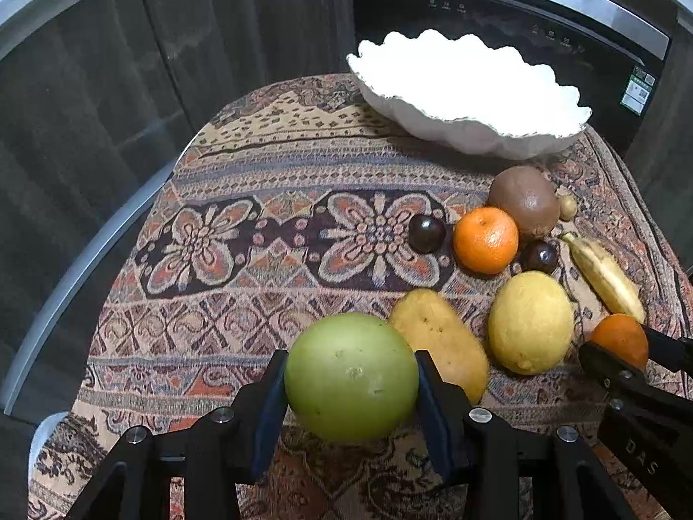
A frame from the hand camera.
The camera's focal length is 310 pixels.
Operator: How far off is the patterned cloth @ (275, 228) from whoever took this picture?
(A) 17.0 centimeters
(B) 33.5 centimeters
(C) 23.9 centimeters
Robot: (C)
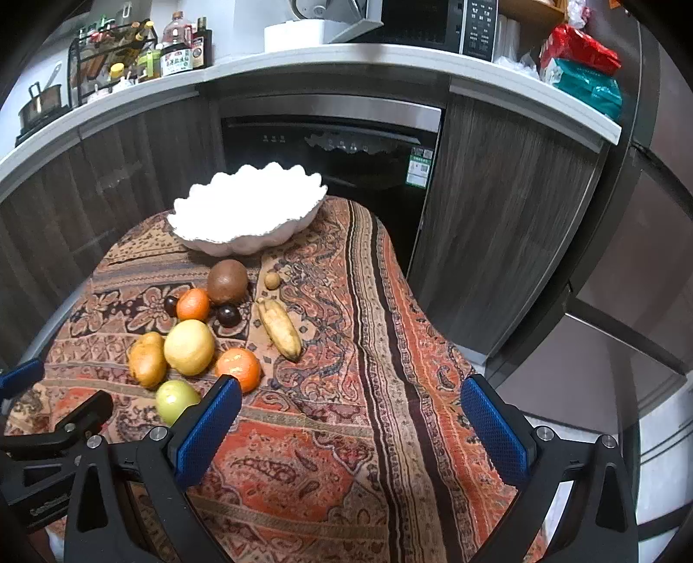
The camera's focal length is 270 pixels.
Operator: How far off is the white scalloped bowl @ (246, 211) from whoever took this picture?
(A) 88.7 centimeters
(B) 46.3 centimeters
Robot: (B)
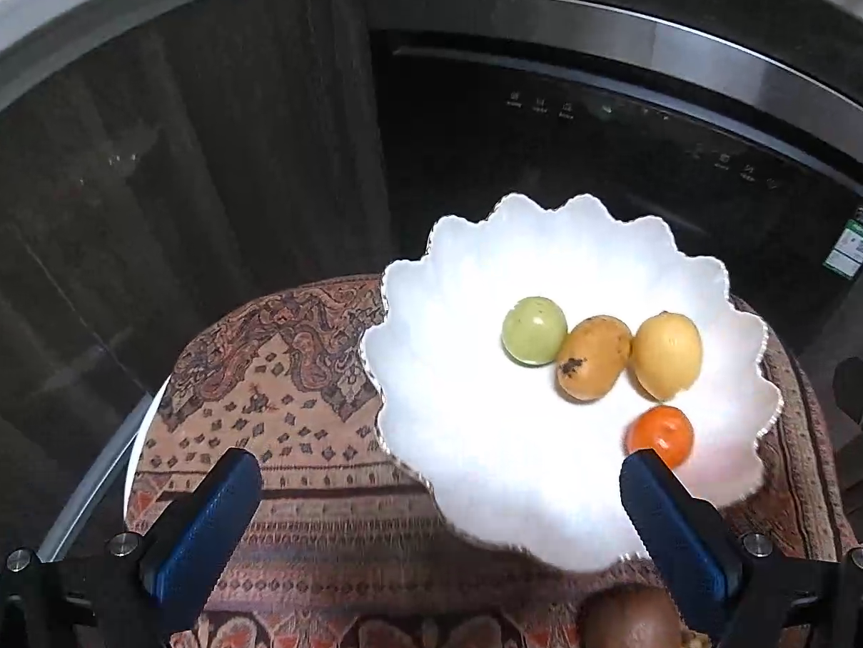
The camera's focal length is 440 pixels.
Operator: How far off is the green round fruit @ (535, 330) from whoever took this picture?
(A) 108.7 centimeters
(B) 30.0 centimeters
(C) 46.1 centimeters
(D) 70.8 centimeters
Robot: (B)
